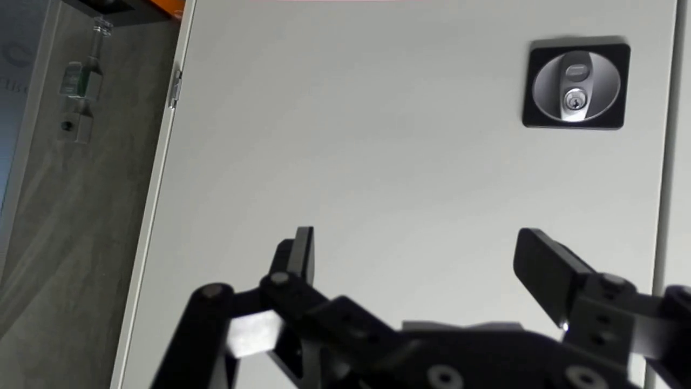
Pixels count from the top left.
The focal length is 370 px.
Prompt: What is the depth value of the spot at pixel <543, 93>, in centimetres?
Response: 37.6 cm

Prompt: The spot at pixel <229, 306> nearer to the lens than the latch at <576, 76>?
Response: Yes

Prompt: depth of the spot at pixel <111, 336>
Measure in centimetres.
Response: 101.4 cm

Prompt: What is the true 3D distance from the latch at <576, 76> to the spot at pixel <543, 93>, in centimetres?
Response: 3.1 cm

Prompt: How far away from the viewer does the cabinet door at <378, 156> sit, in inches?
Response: 17.4 in

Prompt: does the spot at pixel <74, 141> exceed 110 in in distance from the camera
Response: No

